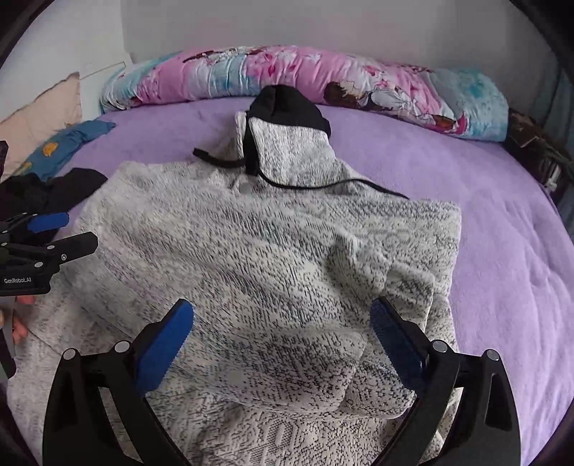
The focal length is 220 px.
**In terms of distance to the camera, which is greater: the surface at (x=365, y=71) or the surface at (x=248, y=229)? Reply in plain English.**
Measured from the camera, the farther of the surface at (x=365, y=71) and the surface at (x=248, y=229) is the surface at (x=365, y=71).

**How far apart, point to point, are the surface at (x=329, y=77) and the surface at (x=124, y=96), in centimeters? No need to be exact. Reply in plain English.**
The actual distance between the surface at (x=329, y=77) and the surface at (x=124, y=96) is close to 94 centimetres.

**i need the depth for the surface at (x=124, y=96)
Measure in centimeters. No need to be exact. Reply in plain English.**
Along the camera's viewing axis, the surface at (x=124, y=96) is 69 centimetres out.

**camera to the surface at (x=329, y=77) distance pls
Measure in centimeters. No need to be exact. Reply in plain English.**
The depth of the surface at (x=329, y=77) is 54 centimetres.

